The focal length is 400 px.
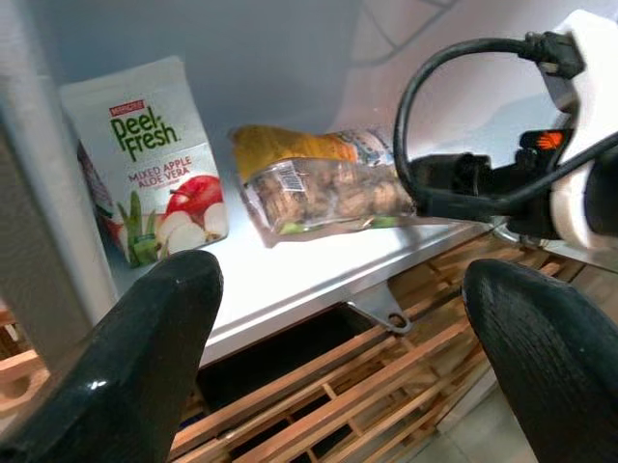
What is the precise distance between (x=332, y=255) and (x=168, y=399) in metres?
0.214

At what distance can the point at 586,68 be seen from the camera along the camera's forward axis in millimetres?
169

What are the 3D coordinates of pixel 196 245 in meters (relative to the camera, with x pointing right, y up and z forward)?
(-0.077, -0.008, 0.262)

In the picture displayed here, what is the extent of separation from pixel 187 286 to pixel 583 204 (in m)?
0.176

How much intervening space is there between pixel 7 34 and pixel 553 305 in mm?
133

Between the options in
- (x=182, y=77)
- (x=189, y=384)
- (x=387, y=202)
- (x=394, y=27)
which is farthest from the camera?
(x=394, y=27)

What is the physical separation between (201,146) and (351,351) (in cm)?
16.6

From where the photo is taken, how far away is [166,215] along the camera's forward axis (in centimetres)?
23.5

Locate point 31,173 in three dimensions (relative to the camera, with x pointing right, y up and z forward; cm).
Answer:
(-8.2, 1.8, 11.2)

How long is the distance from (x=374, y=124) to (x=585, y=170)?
0.279m

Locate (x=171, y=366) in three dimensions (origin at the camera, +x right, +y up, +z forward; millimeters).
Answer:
(-26, -25, 72)

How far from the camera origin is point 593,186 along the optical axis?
0.168 m

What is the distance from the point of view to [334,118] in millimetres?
435

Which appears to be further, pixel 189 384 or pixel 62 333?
pixel 62 333

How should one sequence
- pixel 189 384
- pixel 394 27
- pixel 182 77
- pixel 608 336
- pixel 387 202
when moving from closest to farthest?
pixel 608 336, pixel 189 384, pixel 182 77, pixel 387 202, pixel 394 27

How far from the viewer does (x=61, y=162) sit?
0.389 ft

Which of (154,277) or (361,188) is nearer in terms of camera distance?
(154,277)

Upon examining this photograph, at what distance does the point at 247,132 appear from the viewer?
32.1 centimetres

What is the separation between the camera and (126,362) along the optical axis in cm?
5.9

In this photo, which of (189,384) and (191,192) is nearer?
(189,384)

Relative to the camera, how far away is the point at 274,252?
27.3 centimetres

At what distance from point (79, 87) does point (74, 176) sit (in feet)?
0.287

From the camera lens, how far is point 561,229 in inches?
7.15
